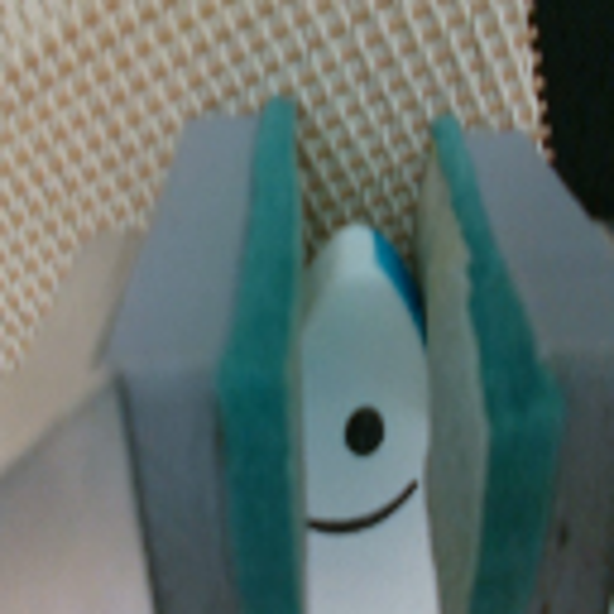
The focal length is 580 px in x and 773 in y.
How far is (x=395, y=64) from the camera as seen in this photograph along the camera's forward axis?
0.088 metres

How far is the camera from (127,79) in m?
0.090

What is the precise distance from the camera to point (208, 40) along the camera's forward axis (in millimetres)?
88

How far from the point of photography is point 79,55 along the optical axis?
3.51 inches

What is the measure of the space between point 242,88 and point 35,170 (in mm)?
35

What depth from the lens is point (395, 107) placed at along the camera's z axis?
90mm

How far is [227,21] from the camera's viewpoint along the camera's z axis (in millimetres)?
87

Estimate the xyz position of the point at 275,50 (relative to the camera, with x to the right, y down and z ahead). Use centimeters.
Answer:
(-0.5, -2.9, 8.8)

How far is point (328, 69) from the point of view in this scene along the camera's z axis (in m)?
0.088

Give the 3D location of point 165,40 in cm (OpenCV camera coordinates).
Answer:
(-2.1, -3.0, 8.8)

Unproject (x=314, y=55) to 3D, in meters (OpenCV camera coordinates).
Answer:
(0.001, -0.029, 0.088)

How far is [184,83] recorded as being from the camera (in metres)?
0.090

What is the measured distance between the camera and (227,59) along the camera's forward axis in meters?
0.089

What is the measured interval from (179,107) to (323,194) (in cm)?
2.5
